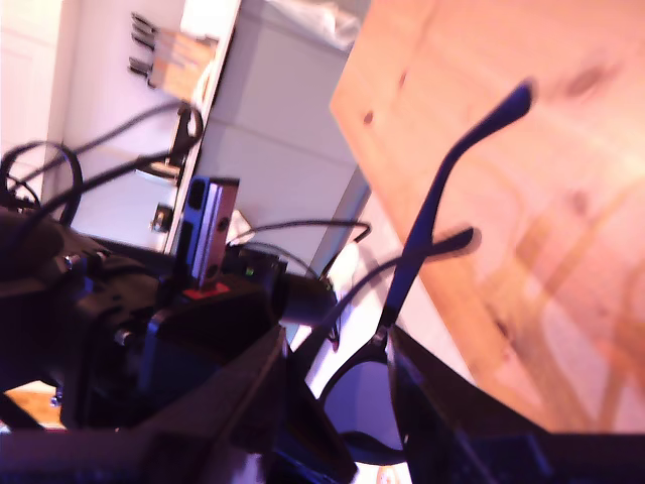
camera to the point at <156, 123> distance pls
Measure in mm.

2272mm

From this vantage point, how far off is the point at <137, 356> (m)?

0.176m

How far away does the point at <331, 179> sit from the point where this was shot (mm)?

2190mm

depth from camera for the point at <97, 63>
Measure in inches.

82.8in

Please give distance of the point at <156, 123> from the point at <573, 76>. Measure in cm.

226.7cm

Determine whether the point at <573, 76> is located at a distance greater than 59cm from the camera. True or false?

false

